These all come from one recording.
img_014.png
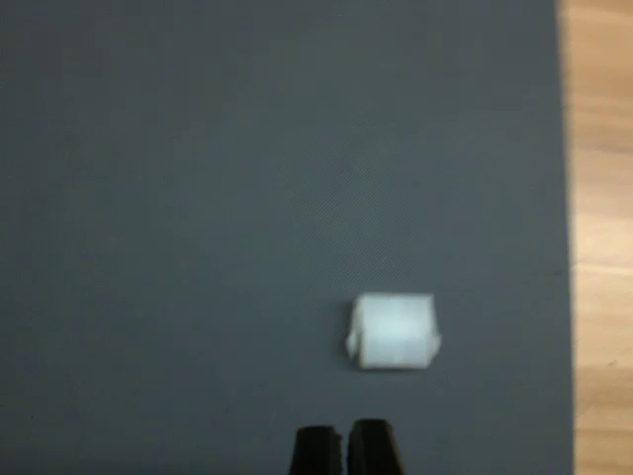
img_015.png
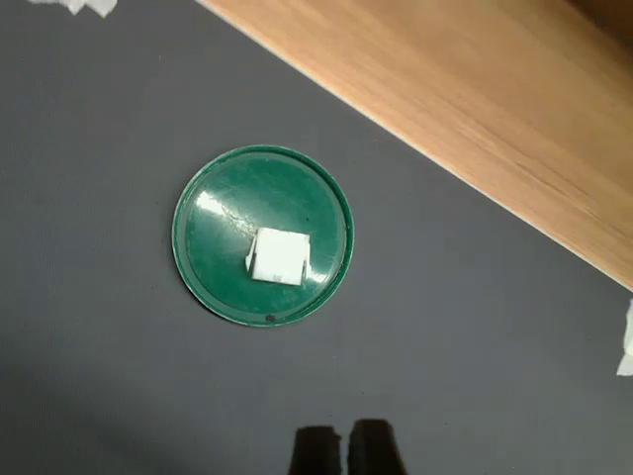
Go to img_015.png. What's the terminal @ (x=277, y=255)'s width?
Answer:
2.9cm
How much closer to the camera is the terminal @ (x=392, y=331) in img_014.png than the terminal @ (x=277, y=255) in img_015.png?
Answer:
7.9cm
